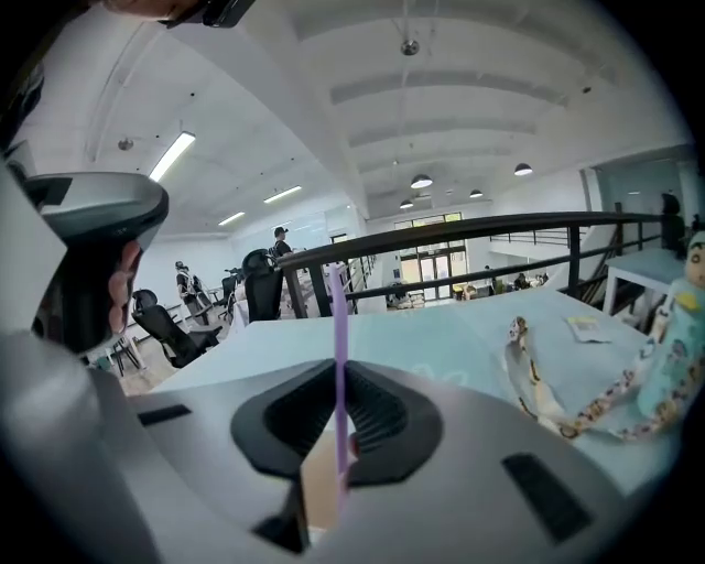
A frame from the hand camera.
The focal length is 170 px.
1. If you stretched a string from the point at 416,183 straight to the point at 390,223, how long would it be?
Approximately 3.254 m.
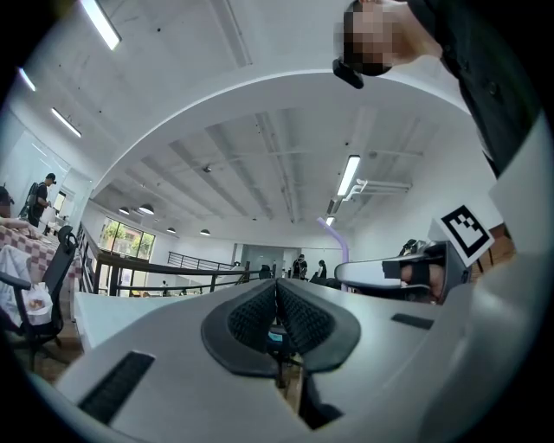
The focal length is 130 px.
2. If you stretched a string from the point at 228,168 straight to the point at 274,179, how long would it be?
Approximately 1.358 m.
